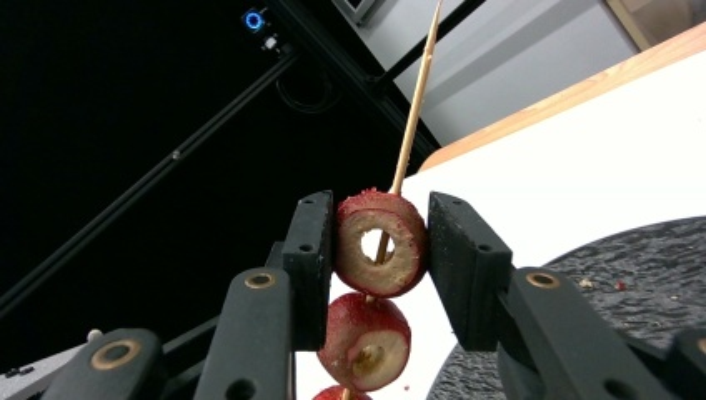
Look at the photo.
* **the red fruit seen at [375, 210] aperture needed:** 2 cm
